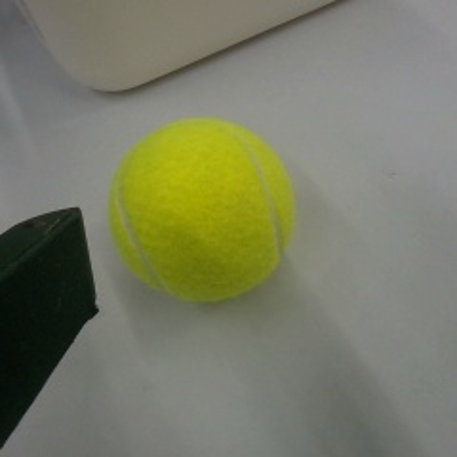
Operator: The fuzzy yellow-green tennis ball is how far from the camera?
[a] 5.8 centimetres
[b] 59.5 centimetres
[c] 12.6 centimetres
[d] 27.4 centimetres
Robot: [c]
Operator: check: width of the fuzzy yellow-green tennis ball < 10 centimetres?
[a] Yes
[b] No
Robot: [a]
